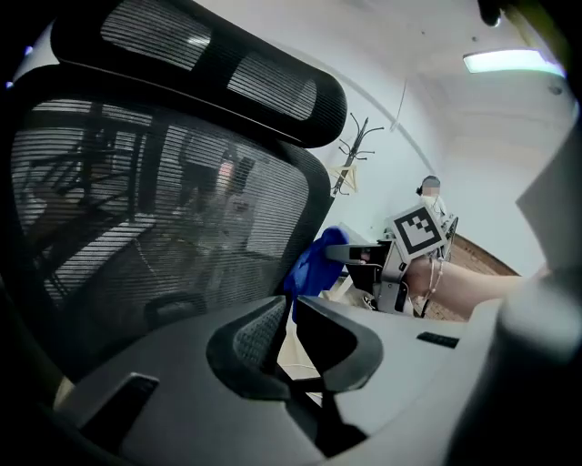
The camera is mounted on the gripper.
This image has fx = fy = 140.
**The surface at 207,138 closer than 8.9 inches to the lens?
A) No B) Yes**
B

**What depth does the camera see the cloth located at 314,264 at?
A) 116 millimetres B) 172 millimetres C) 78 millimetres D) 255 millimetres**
D

